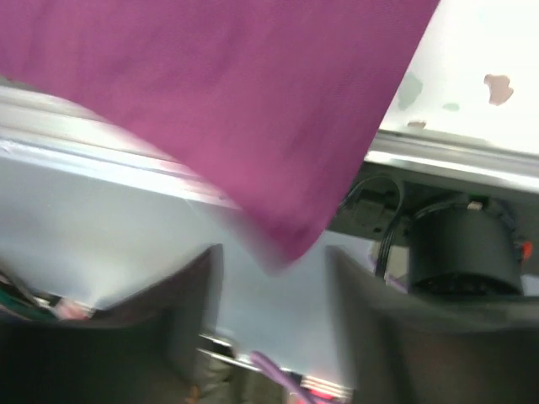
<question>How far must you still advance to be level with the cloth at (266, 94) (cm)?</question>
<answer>around 10.9 centimeters</answer>
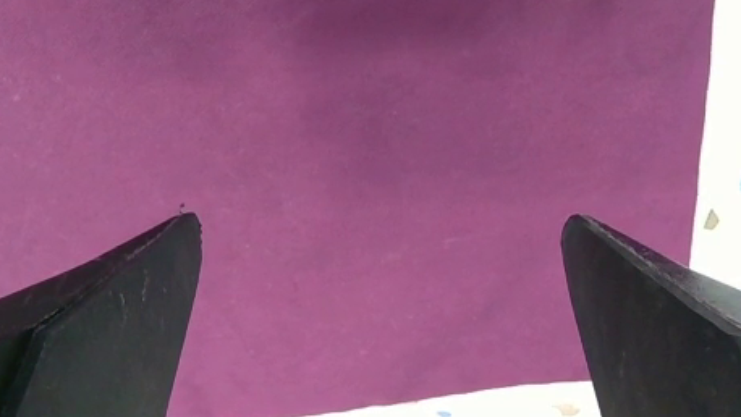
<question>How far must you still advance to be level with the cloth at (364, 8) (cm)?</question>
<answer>around 5.1 centimeters</answer>
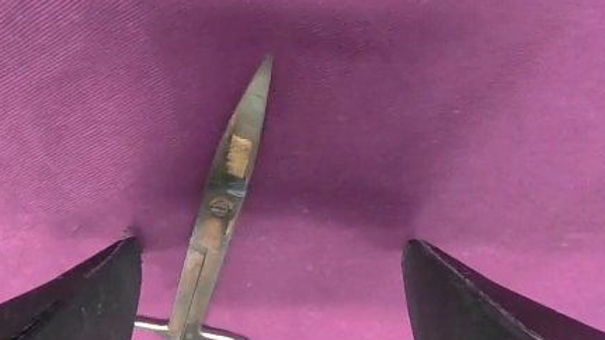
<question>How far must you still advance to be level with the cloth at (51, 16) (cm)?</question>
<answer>around 1.1 centimeters</answer>
